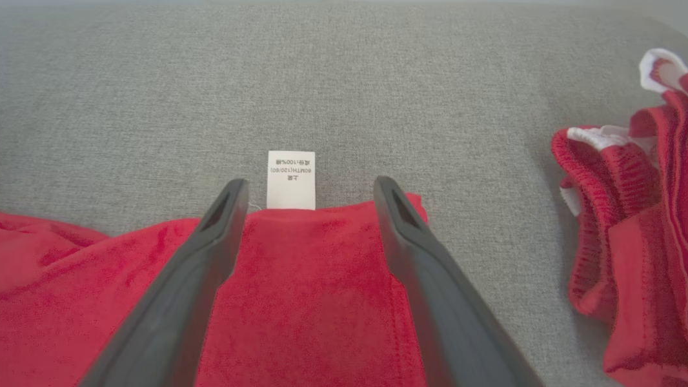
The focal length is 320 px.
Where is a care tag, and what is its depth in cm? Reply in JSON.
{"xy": [292, 180], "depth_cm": 17.5}
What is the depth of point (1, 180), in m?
0.18
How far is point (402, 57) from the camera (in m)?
0.23
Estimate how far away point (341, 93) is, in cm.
20.7
